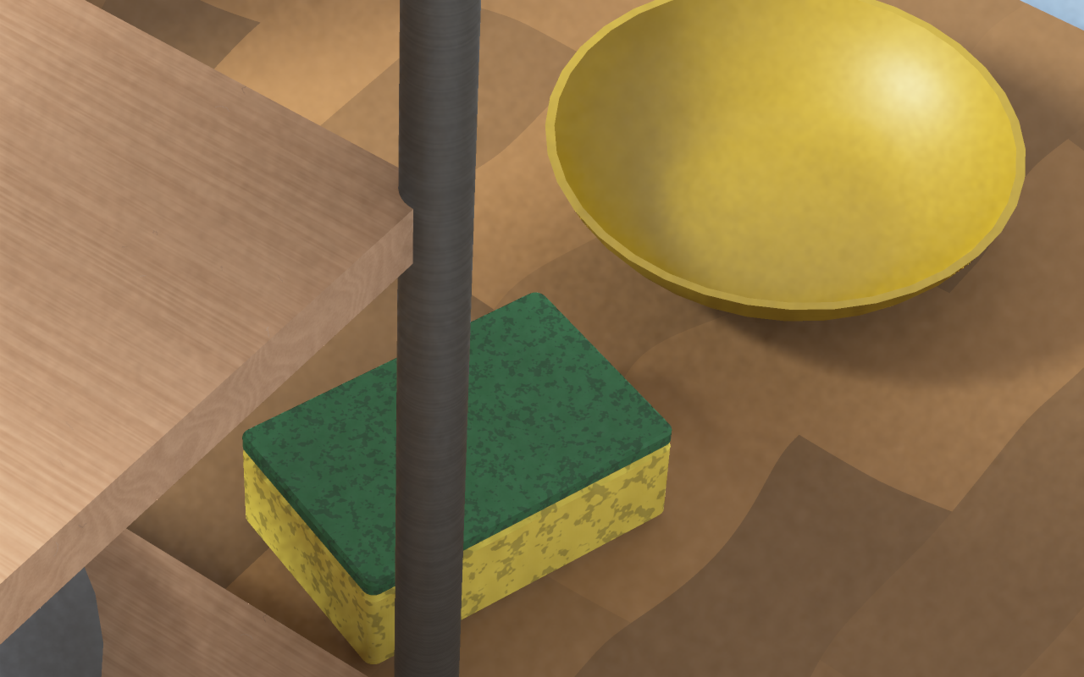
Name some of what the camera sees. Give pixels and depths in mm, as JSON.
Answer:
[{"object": "bowl", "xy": [785, 152], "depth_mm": 1066}]

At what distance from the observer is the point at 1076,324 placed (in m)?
1.021

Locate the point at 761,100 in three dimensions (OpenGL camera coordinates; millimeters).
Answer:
(75, 81, -1078)

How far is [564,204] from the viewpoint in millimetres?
1050

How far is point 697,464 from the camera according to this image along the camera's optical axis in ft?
3.194

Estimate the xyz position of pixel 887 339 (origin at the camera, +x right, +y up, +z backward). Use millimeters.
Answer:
(110, 0, -1013)

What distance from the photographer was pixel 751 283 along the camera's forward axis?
1023mm

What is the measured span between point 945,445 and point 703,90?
0.165m

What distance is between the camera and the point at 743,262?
1029mm

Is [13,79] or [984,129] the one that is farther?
[984,129]

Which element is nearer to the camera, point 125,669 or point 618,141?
point 125,669

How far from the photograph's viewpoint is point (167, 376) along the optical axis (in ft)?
2.270

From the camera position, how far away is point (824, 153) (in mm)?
1066

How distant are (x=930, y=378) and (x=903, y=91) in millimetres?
116

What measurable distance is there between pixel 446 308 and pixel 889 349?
0.290 metres

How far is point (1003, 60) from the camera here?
1.109 meters

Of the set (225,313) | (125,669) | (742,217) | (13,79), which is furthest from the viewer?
(742,217)

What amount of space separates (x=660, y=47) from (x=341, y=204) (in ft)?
1.167
